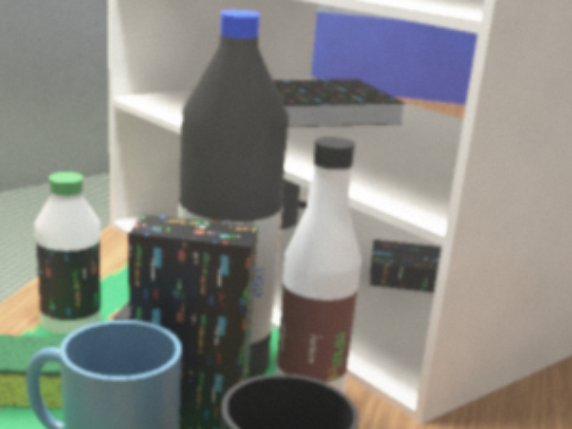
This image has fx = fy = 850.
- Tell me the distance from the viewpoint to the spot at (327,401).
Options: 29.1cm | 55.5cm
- 55.5cm
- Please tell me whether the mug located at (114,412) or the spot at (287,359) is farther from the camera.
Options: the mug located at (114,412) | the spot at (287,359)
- the spot at (287,359)
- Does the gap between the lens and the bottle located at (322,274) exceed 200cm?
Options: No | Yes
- No
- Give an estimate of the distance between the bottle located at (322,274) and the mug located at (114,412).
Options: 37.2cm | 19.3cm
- 19.3cm
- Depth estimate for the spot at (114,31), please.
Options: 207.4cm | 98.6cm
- 98.6cm
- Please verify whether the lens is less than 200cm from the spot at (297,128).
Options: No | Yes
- Yes
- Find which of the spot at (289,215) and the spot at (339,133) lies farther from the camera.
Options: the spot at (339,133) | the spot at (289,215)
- the spot at (289,215)
